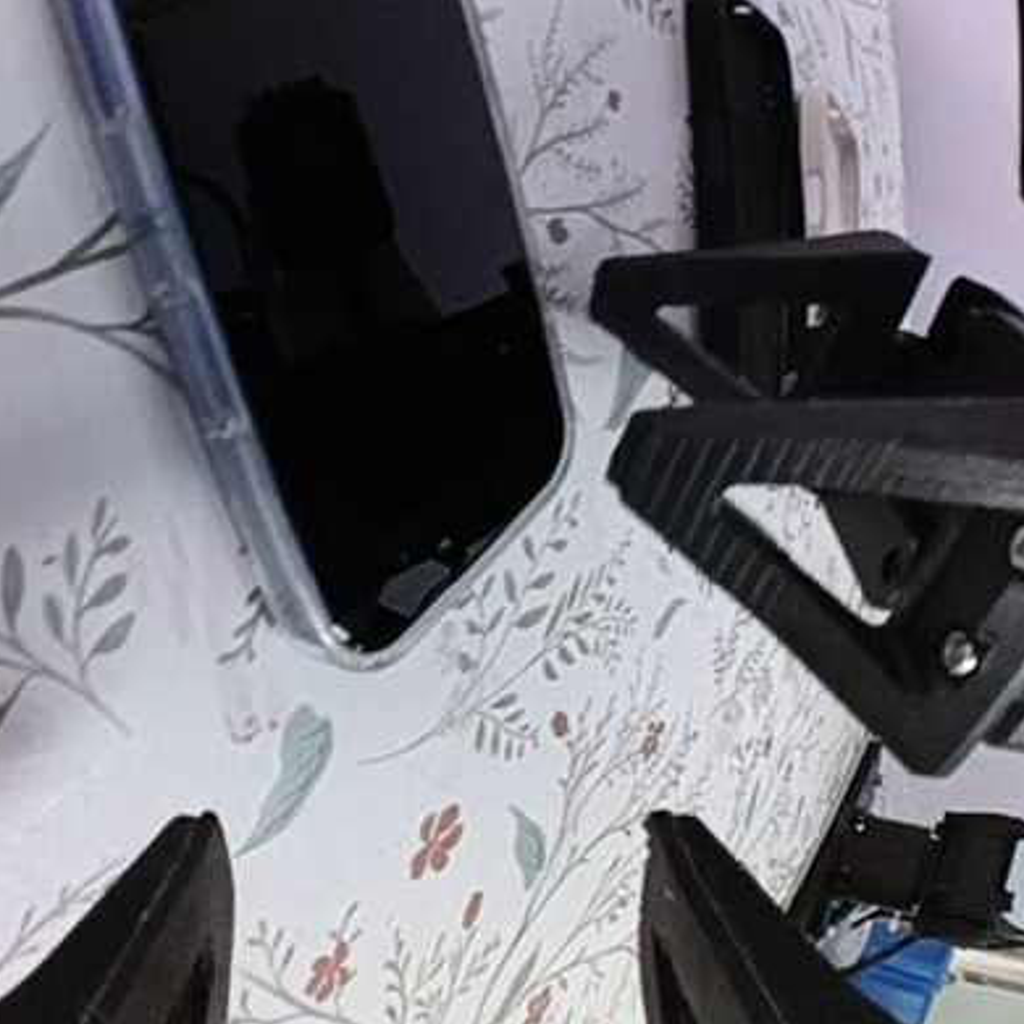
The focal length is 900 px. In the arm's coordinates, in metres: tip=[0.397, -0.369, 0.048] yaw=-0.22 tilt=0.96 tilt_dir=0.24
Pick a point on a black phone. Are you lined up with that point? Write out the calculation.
Black phone: pixel (744, 153)
Going straight down, the gripper lands at: (193, 748)
Gap right in the image ≈ 0.187 m
Gap up in the image ≈ 0.116 m
Image right, in the arm's axes = (cos(yaw), sin(yaw)) = (cos(-0.22), sin(-0.22)) = (0.976, -0.218)
Image up, in the arm's axes = (-sin(yaw), cos(yaw)) = (0.218, 0.976)
Move = gap right × image right + gap up × image up = 0.187 × (0.976, -0.218) + 0.116 × (0.218, 0.976) = (0.208, 0.072) m
New position = tip + move = (0.397, -0.369) + (0.208, 0.072) = (0.605, -0.297) m
Distance to move = √(0.208² + 0.072²) = 0.220 m
Lined up (within 0.02 m)? 0.220 ≥ 0.02, so no
